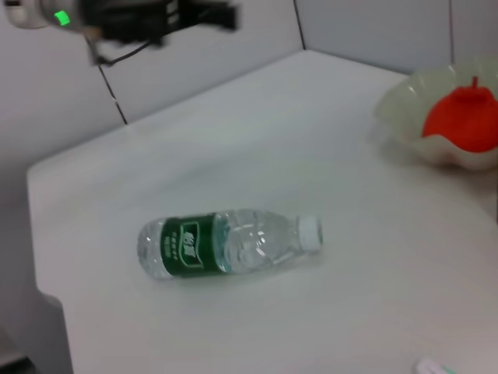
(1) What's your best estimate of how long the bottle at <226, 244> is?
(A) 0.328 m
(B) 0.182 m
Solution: (B)
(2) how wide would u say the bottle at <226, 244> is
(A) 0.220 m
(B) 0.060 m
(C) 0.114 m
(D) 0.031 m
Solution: (B)
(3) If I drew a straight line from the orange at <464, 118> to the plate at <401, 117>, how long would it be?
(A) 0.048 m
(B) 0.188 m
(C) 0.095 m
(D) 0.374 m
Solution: (C)
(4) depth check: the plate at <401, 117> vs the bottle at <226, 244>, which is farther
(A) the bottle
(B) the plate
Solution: (B)
